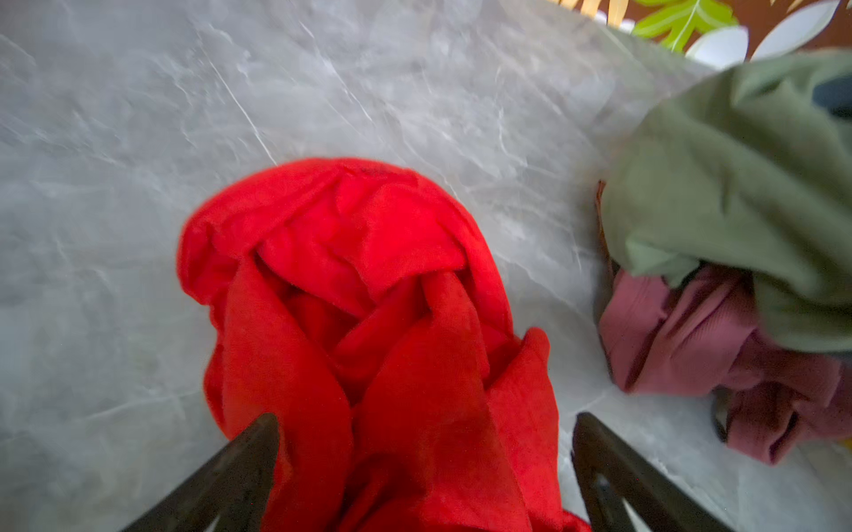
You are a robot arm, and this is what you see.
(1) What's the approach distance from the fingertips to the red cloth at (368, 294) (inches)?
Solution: 2.8 in
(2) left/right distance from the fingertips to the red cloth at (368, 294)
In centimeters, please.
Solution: left 2.8 cm
